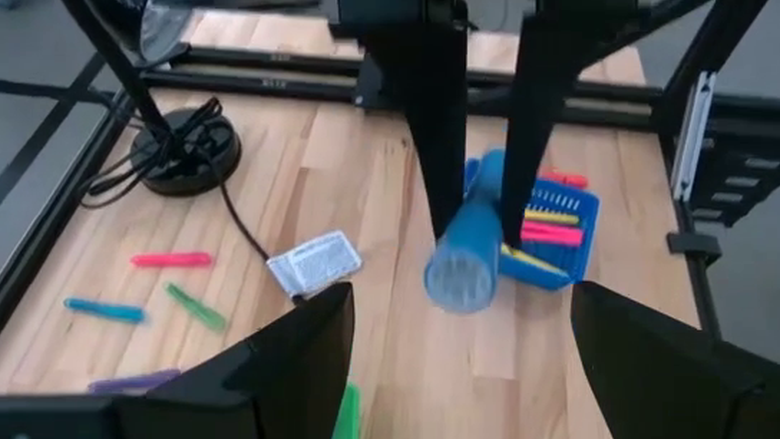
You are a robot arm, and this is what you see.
- Robot self-check: advance 20 cm in gripper direction; still short of the small white-and-blue card at (317, 263)?
- yep
- How far should the hand move laterally to line up with the small white-and-blue card at (317, 263)?
- 13.1 cm left
